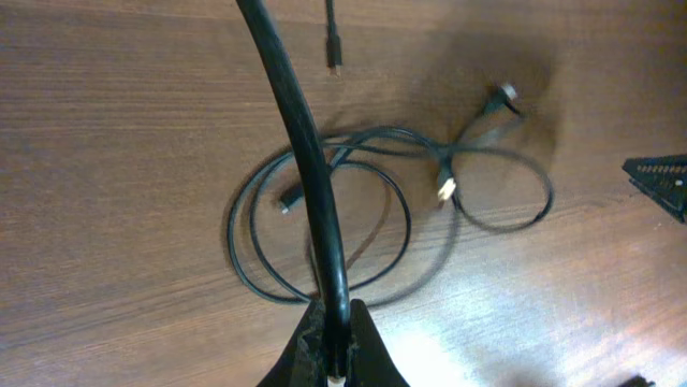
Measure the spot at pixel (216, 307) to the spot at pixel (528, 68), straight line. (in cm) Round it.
52

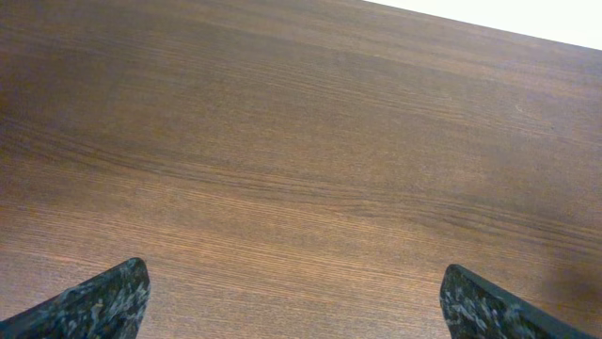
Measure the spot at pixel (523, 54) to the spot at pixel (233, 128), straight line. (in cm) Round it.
54

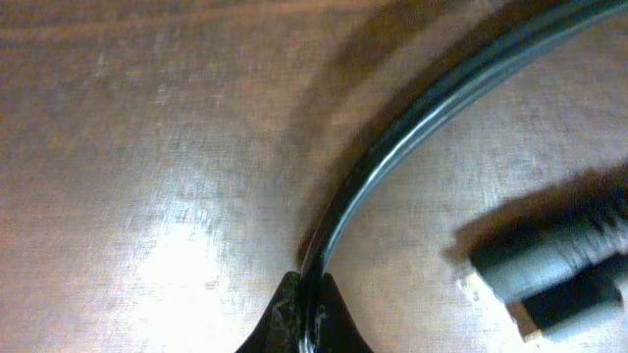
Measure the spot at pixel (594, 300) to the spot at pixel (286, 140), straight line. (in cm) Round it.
9

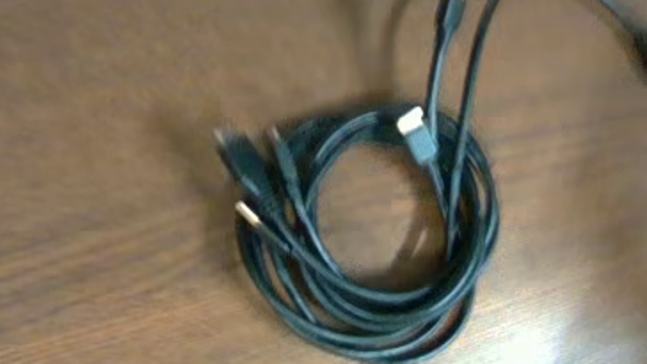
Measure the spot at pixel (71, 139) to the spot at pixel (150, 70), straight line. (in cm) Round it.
5

